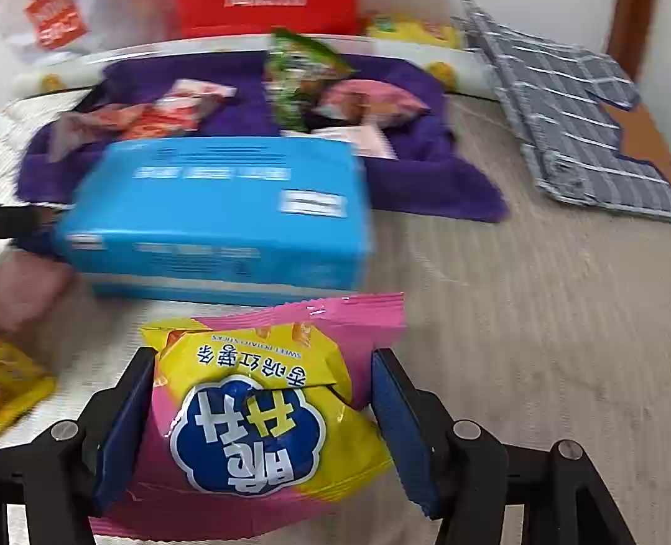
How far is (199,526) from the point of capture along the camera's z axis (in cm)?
9.0

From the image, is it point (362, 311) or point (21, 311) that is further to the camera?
point (21, 311)

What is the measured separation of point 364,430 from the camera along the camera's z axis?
0.335ft

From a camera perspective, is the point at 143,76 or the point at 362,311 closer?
the point at 362,311

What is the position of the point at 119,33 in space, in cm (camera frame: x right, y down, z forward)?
(-26.0, -30.7, 35.9)

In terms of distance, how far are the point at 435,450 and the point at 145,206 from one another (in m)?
0.161

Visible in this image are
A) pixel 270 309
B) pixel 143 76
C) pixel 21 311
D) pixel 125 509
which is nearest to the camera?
pixel 125 509

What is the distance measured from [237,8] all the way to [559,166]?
1.291ft

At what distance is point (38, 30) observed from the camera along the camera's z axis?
321 mm

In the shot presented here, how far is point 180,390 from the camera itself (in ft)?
0.286

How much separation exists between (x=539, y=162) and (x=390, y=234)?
0.175 meters

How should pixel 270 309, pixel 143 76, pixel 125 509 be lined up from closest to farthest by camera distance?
pixel 125 509
pixel 270 309
pixel 143 76

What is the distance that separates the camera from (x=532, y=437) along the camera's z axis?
0.169 meters

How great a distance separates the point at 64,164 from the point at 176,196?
142mm

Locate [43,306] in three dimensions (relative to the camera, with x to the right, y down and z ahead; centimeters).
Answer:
(-17.1, 2.3, 17.9)

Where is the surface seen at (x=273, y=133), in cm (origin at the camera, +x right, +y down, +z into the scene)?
(-4.9, -11.7, 30.5)

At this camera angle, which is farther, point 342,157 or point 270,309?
point 342,157

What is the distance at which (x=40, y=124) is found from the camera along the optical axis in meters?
0.329

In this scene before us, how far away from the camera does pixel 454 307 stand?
0.712ft

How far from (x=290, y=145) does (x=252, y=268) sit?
0.244 ft

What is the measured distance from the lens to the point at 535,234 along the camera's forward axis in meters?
0.264

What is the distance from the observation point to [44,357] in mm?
166

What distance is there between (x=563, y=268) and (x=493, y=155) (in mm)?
136
